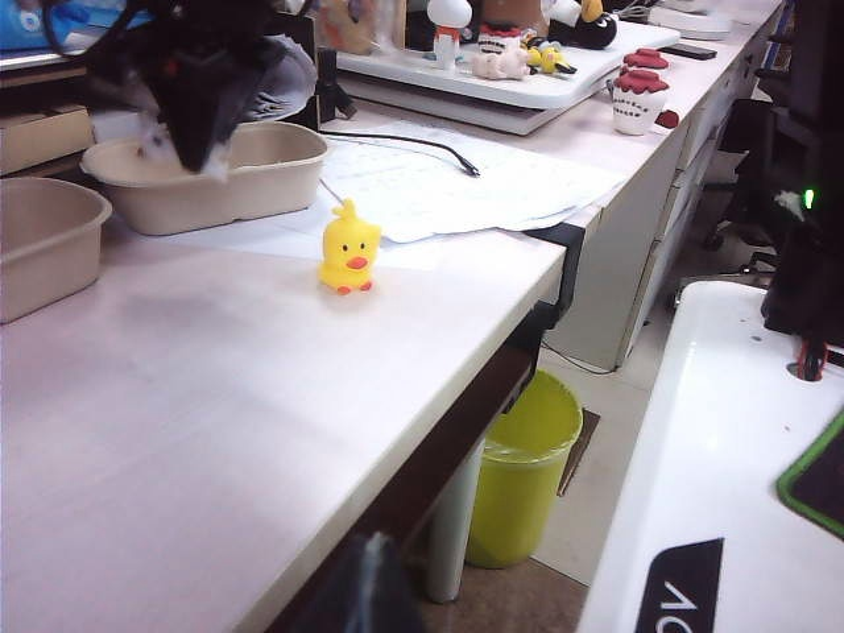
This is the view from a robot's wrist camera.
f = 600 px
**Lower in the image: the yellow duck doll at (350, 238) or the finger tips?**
In the image, the finger tips appear lower than the yellow duck doll at (350, 238).

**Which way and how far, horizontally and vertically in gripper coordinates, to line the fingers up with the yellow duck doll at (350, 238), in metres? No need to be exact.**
It's 0.05 metres to the left and 0.06 metres down.

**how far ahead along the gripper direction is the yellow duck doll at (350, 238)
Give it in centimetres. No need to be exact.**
It's 30 centimetres.

